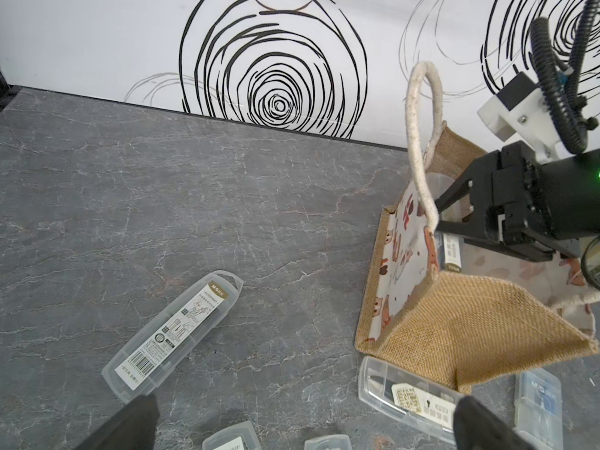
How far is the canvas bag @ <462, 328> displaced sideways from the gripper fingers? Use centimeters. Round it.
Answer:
right 14
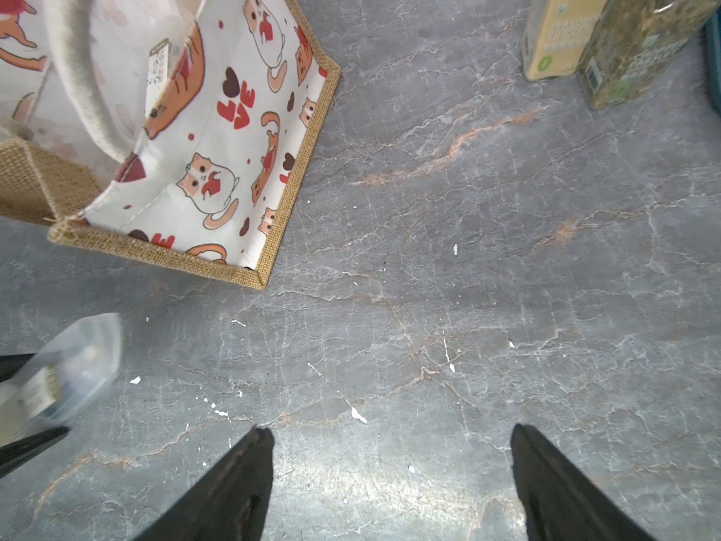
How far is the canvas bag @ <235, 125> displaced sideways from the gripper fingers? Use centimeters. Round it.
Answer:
left 11
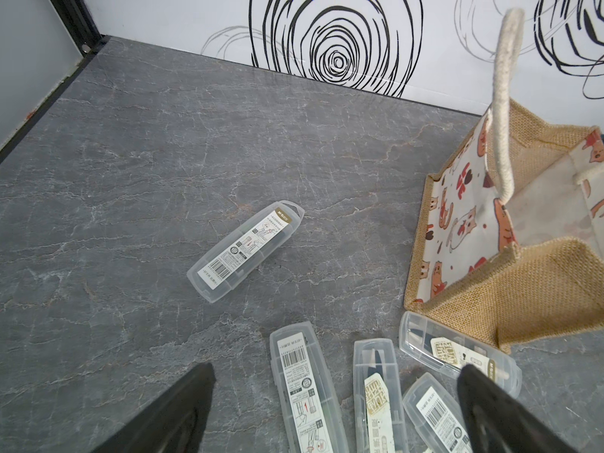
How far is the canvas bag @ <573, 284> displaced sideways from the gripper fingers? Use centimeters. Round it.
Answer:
right 20
